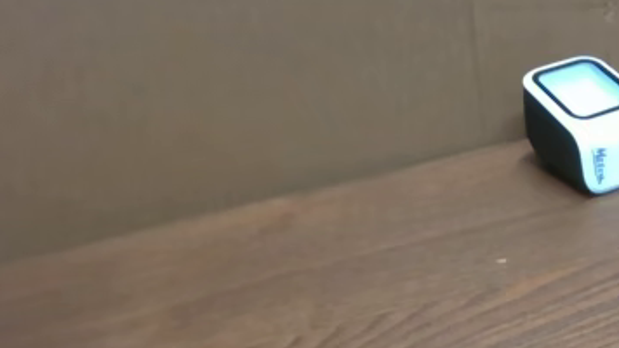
depth to the surface at <211, 294>: 19 in
the surface at <510, 167> depth (from camera): 22 in
the surface at <416, 160> → the surface at <572, 347> length: 14 in
Euclidean distance the surface at <517, 333> to the surface at <484, 68>: 13 in
